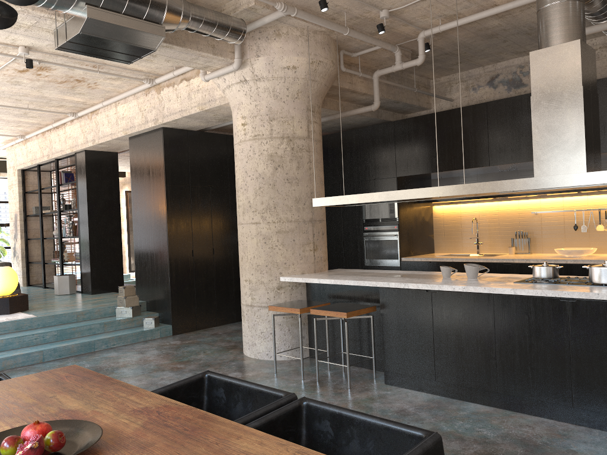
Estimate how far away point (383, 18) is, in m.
5.652
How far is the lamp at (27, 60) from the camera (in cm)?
594.1
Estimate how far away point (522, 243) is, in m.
7.521
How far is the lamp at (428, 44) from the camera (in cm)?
638.7
